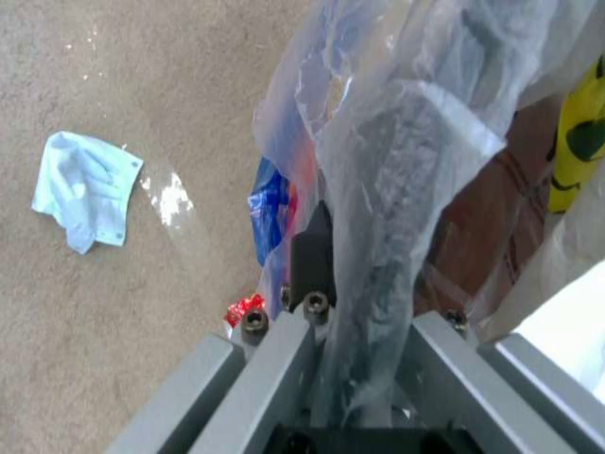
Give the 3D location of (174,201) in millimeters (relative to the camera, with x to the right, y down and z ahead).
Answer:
(-165, -23, 396)

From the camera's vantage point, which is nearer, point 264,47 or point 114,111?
point 114,111

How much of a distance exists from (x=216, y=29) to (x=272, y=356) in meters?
0.417

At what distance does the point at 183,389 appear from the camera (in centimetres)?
7.2

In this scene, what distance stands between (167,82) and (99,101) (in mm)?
84

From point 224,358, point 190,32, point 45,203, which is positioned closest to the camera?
point 224,358

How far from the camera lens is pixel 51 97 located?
372 mm

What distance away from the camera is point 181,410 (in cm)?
6.8

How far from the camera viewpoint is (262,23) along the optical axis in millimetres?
429

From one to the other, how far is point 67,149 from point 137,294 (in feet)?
0.489

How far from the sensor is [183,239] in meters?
0.397

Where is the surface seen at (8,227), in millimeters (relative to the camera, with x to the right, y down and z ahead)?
(-347, 2, 359)

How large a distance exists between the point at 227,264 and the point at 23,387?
0.257 m

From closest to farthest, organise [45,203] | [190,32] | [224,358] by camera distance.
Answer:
[224,358] → [45,203] → [190,32]

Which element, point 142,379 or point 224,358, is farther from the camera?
point 142,379

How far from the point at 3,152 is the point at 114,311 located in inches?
7.45

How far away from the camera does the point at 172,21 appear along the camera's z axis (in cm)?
40.3

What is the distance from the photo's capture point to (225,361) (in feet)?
0.264

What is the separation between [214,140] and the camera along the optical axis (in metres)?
0.408

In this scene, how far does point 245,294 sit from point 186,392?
0.344m

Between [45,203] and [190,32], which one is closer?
[45,203]

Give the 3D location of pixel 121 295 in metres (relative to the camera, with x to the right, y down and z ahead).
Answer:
(-0.225, 0.065, 0.380)

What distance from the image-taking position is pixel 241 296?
0.410 metres
